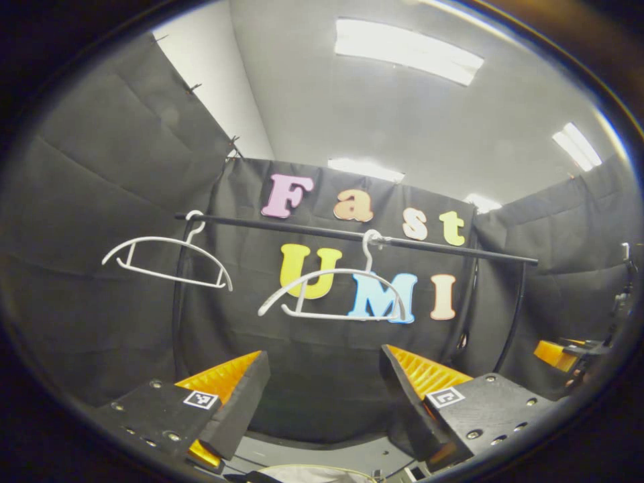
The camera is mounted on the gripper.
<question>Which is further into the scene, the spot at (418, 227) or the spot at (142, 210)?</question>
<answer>The spot at (418, 227), I'd say.</answer>
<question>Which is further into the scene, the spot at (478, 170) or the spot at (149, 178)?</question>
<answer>The spot at (478, 170), I'd say.</answer>
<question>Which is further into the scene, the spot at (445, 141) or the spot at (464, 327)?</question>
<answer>The spot at (445, 141), I'd say.</answer>
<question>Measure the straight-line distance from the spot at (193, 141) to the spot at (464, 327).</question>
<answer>About 2246 millimetres.</answer>
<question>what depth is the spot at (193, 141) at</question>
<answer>About 1082 millimetres.</answer>
